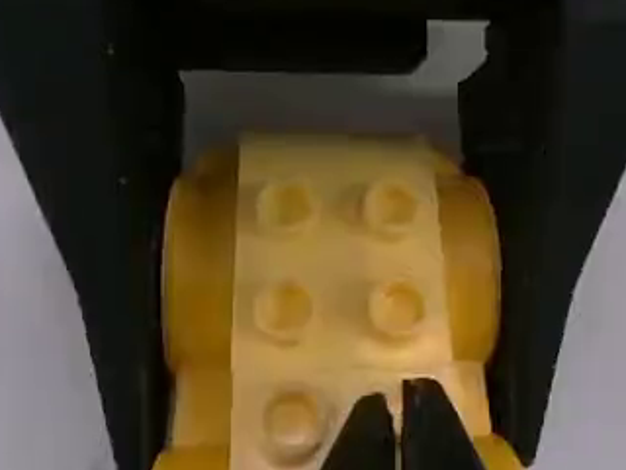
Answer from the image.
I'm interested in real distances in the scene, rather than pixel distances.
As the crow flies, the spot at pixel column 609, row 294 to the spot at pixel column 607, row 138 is 2.6 in.
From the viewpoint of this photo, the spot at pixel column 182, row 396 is 4.7 in away.
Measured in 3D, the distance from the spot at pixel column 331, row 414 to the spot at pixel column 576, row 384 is 2.7 in.
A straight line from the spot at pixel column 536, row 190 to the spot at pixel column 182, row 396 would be 2.4 in long.
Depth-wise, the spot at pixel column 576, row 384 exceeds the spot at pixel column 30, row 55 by 2.1 in.
